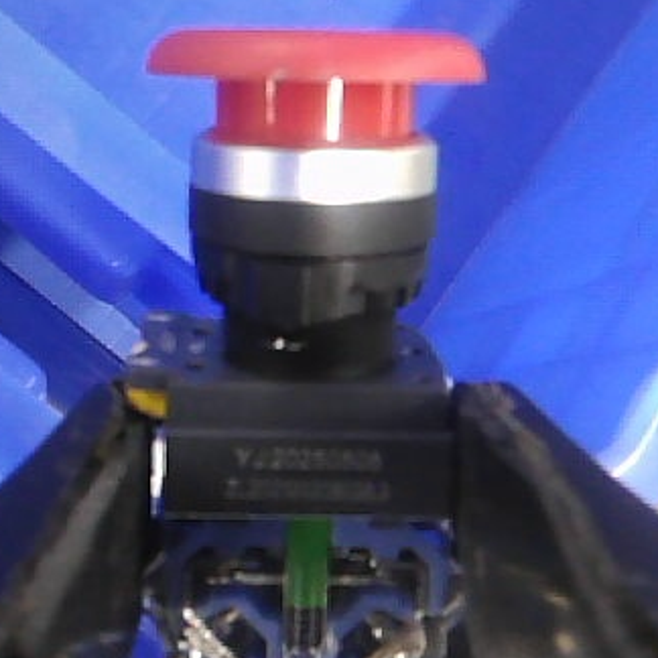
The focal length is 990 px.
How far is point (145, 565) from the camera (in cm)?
11.2
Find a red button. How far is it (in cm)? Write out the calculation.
Position in the image: (297, 88)
Edges: (315, 145), (317, 31)
Apparent size = √((317 − 315)² + (145 − 31)²) = 114 px
Actual size ≈ 1.2 cm
Depth = focal length × actual size ÷ apparent size = 990 × 1.2 ÷ 114 = 10.4 cm
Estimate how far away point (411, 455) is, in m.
0.108
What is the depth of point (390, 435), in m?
0.108
